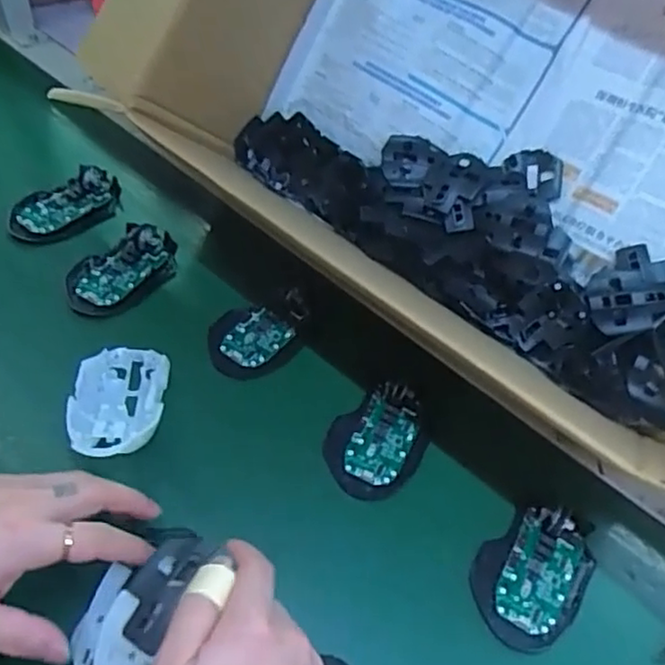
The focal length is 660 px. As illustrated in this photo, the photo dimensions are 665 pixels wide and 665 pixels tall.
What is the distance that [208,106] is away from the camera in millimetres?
980

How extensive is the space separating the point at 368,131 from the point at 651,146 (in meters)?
0.260

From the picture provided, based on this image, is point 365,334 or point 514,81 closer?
point 514,81

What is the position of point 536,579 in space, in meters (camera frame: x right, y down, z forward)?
(0.147, 0.178, 0.473)

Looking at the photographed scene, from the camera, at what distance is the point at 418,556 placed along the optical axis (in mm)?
481

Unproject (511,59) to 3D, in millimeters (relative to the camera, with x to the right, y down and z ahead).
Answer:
(171, -259, 625)

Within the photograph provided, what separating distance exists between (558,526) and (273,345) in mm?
274

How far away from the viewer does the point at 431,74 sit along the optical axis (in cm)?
63.0

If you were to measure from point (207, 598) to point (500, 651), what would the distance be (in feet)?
0.711

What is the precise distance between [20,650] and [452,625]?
0.274 meters

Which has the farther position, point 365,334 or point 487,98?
point 365,334

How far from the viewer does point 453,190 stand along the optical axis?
0.599m

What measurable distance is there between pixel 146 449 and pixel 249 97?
2.075 feet

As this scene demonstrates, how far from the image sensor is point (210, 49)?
93.1 centimetres

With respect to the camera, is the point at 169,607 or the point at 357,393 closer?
the point at 169,607

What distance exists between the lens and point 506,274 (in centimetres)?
58.8

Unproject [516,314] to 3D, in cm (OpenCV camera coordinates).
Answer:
(16.7, -1.6, 59.6)

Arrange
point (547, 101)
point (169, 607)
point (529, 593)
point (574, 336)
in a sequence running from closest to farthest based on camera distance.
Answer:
point (169, 607) < point (529, 593) < point (574, 336) < point (547, 101)

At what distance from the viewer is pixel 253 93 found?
0.956 meters

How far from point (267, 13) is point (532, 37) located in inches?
15.00

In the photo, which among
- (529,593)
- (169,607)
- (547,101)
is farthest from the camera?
(547,101)

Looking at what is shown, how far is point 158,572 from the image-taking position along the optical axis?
1.261 feet

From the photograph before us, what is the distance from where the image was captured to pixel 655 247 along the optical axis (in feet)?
1.846
